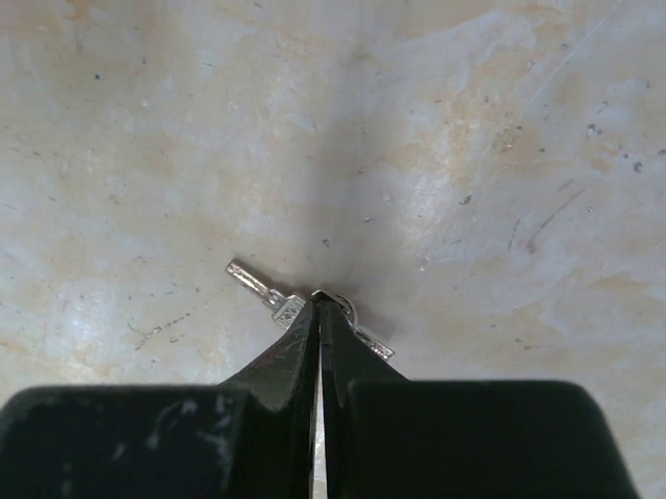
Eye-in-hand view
Measured at the fingertips, my distance to the small silver key @ [252, 278] is 3 cm.
